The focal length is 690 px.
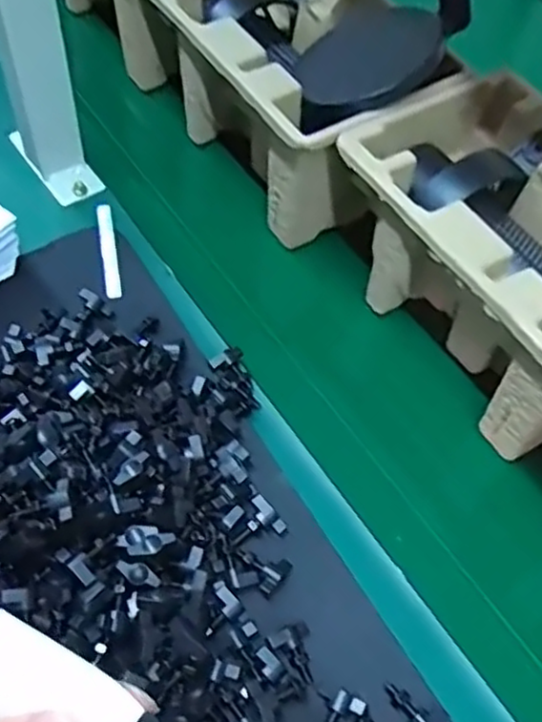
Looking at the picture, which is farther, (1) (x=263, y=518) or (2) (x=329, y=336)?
(2) (x=329, y=336)

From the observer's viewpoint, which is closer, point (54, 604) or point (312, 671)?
point (54, 604)

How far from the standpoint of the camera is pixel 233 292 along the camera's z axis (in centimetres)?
58.7

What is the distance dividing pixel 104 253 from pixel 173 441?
0.181m

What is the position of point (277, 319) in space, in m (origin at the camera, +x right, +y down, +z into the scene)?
(0.004, -0.033, 0.582)

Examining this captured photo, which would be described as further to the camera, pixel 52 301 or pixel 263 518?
pixel 52 301

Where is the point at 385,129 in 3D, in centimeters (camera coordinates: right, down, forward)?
(7.1, -14.4, 47.3)

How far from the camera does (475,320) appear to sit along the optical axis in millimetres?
485

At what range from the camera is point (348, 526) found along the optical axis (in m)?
0.450

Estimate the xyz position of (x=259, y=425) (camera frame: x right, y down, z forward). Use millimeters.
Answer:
(-8, 43, 449)

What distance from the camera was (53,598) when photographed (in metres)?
0.332

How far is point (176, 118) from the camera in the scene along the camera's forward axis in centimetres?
64.5

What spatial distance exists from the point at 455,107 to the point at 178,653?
398 millimetres

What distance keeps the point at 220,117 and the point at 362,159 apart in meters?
0.174

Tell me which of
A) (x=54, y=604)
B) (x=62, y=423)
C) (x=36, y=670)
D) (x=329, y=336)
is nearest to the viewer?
(x=36, y=670)

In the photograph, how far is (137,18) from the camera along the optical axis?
58.6 centimetres

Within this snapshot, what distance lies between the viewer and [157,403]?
41.8cm

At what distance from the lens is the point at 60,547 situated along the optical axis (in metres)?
0.345

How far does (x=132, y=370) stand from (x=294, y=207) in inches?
6.91

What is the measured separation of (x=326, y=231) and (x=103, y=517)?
0.306m

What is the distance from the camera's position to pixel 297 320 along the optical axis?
577 mm

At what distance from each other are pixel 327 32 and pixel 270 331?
0.216 m

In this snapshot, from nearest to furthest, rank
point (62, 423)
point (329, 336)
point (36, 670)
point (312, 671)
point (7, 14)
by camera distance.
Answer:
point (36, 670), point (312, 671), point (62, 423), point (7, 14), point (329, 336)
